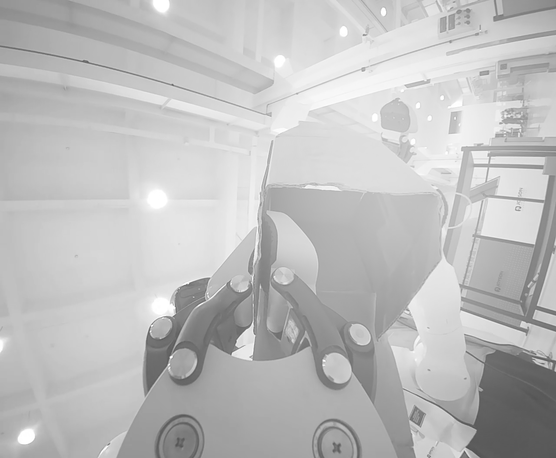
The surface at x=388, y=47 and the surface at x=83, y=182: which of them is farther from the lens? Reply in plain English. That would be the surface at x=83, y=182.
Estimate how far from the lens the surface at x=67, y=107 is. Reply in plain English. Roughly 3.33m from the viewpoint.
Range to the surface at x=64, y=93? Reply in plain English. About 3.19m from the camera.
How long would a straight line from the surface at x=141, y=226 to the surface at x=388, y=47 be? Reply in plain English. ~5.61m
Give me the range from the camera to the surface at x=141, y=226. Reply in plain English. About 4.37m from the camera.
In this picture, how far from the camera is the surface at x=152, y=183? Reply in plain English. 4.33m from the camera.
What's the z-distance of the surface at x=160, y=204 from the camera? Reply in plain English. About 4.49m from the camera.
